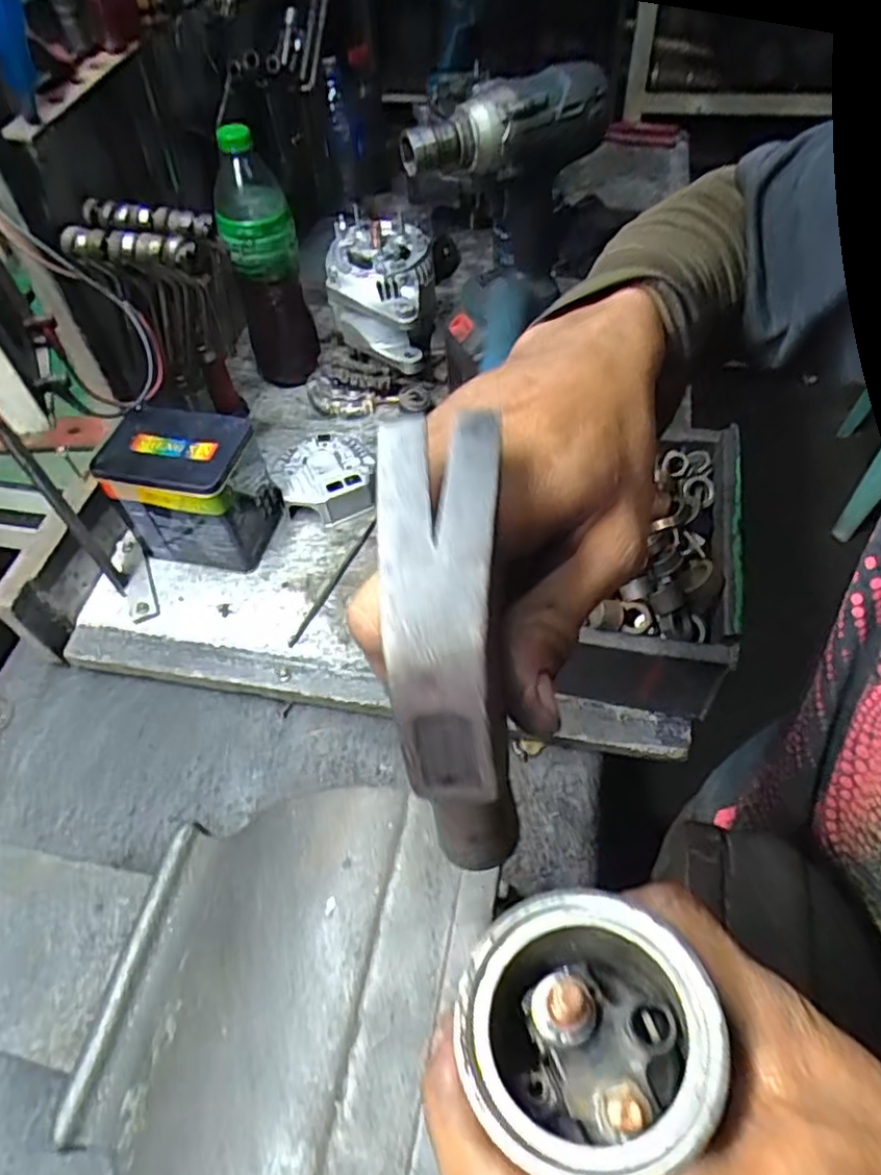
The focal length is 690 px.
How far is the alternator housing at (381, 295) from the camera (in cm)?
79.9
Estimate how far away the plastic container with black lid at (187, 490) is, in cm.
66.4
